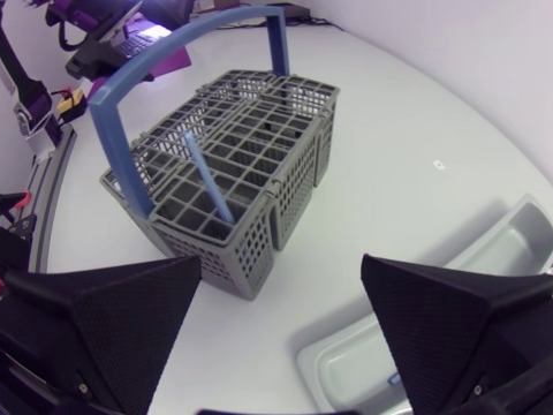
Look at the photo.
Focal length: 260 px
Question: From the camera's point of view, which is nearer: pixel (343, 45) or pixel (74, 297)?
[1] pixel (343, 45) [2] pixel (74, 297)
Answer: [2] pixel (74, 297)

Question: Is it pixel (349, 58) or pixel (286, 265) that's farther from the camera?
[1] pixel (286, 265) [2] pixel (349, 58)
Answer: [2] pixel (349, 58)

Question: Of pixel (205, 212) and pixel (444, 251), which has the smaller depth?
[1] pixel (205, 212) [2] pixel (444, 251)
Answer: [1] pixel (205, 212)

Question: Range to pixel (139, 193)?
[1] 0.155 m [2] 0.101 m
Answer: [1] 0.155 m

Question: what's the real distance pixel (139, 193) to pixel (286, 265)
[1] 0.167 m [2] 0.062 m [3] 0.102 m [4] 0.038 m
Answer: [1] 0.167 m

